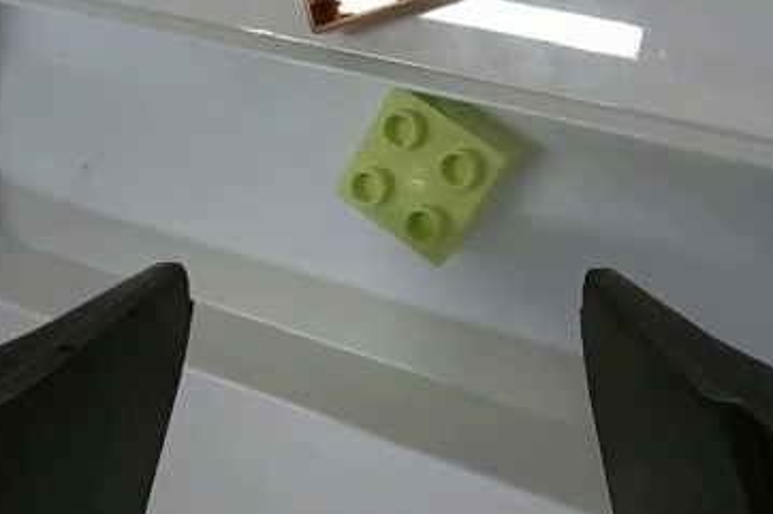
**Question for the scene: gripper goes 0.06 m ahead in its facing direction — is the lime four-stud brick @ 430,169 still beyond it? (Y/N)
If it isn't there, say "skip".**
N

